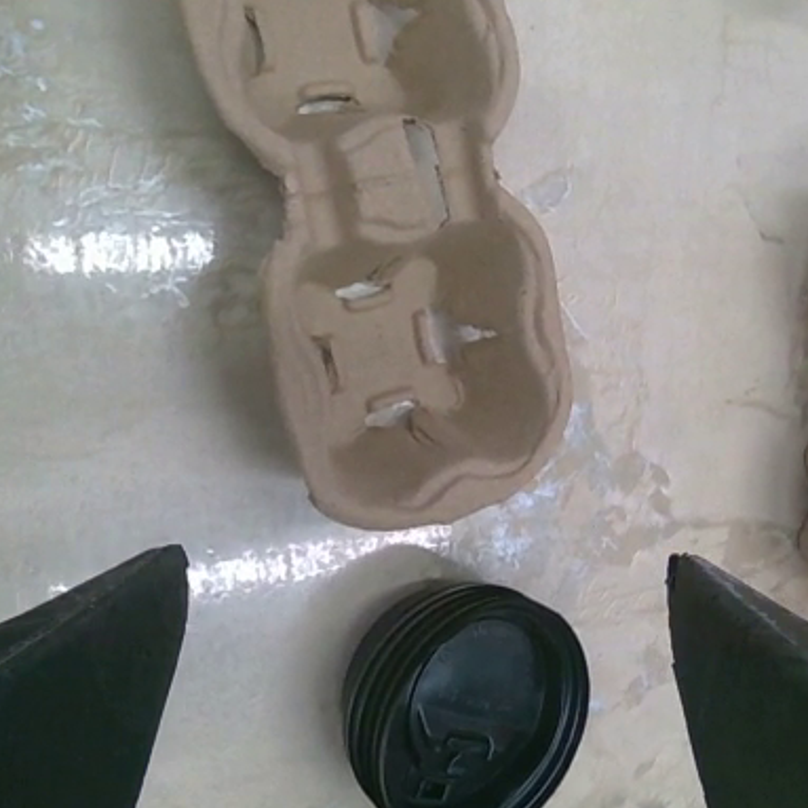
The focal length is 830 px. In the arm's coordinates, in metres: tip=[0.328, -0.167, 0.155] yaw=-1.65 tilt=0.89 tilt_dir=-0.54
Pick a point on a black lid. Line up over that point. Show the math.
Black lid: at (467, 682)
Going straight down, the gripper lands at: (232, 474)
Gap right in the image ≈ 0.075 m
Gap up in the image ≈ -0.076 m
Image right, in the arm's axes = (cos(yaw), sin(yaw)) = (cos(-1.65), sin(-1.65)) = (-0.079, -0.997)
Image up, in the arm's axes = (-sin(yaw), cos(yaw)) = (0.997, -0.079)
Move = gap right · image right + gap up · image up = 0.075 · (-0.079, -0.997) + (-0.076) · (0.997, -0.079) = (-0.082, -0.069) m
Target = tip + move = (0.328, -0.167) + (-0.082, -0.069) = (0.246, -0.236) m
Distance to move = √((-0.082)² + (-0.069)²) = 0.107 m
Lined up before moving (within 0.02 m)? 0.107 ≥ 0.02, so no
